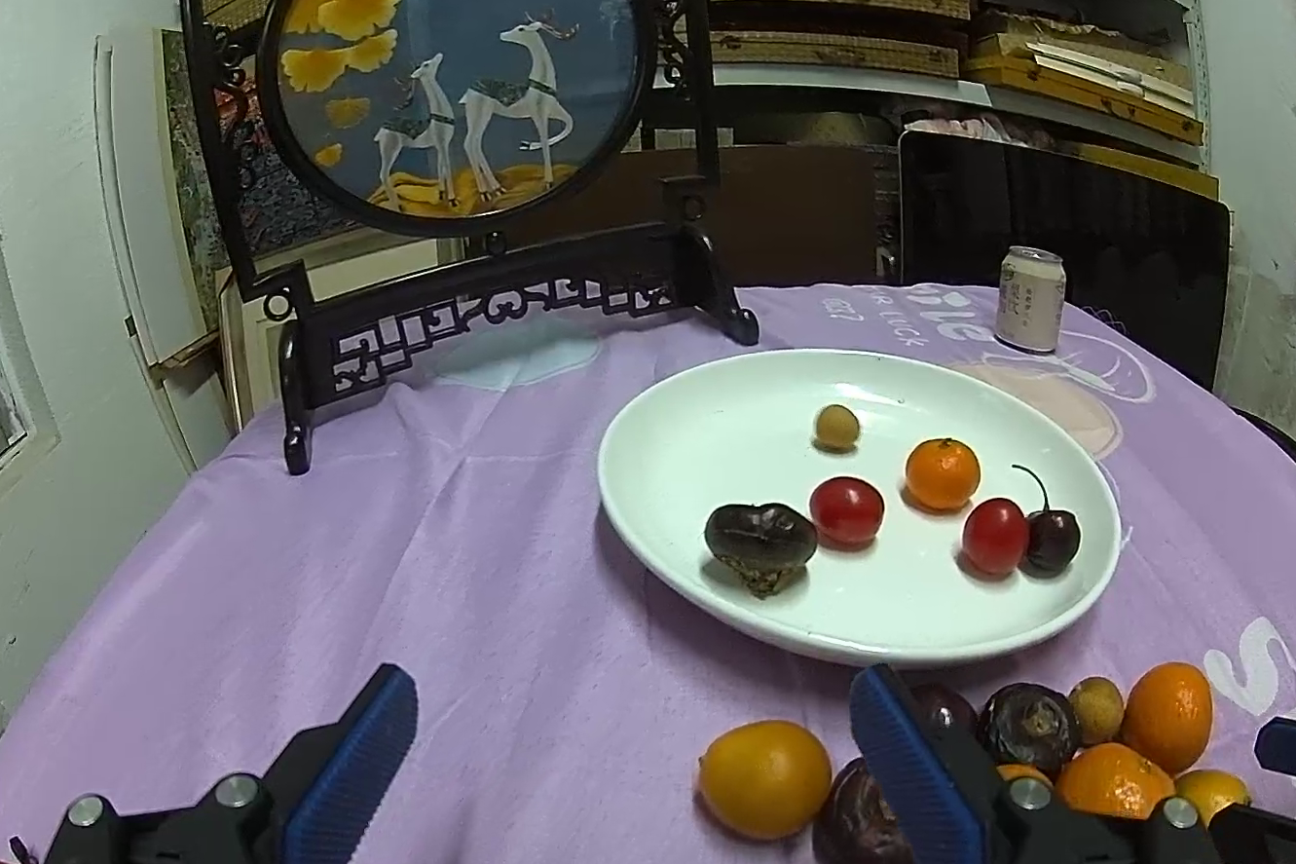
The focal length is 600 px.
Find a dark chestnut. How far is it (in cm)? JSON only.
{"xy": [760, 544], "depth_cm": 21.8}
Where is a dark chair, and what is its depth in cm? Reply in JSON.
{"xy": [1070, 208], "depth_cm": 86.5}
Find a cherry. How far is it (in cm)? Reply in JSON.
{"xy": [1053, 540], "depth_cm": 20.7}
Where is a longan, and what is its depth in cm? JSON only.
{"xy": [836, 428], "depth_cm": 31.4}
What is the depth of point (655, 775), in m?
0.180
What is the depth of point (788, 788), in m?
0.146
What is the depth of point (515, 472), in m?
0.344
